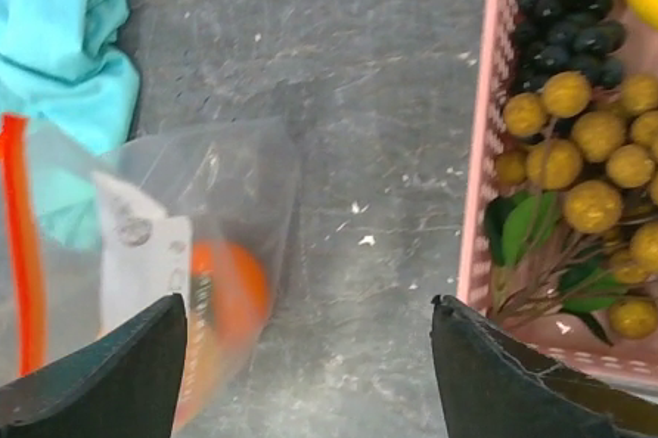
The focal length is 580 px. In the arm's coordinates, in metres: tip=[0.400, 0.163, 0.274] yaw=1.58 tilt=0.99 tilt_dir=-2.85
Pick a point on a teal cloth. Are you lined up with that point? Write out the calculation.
Teal cloth: at (37, 55)
Spot straight below the gripper: (459, 276)
Gap right in the image ≈ -0.324 m
Gap up in the image ≈ 0.179 m
Image right, in the arm's axes = (cos(yaw), sin(yaw)) = (cos(1.58), sin(1.58)) = (-0.009, 1.000)
Image up, in the arm's axes = (-sin(yaw), cos(yaw)) = (-1.000, -0.009)
Move = gap right * image right + gap up * image up = -0.324 * (-0.009, 1.000) + 0.179 * (-1.000, -0.009) = (-0.176, -0.326) m
Goal = tip + move = (0.400, 0.163) + (-0.176, -0.326) = (0.224, -0.163) m
Length of the move = sqrt((-0.176)^2 + (-0.326)^2) = 0.370 m
Lined up (within 0.02 m)? 0.370 >= 0.02, so no
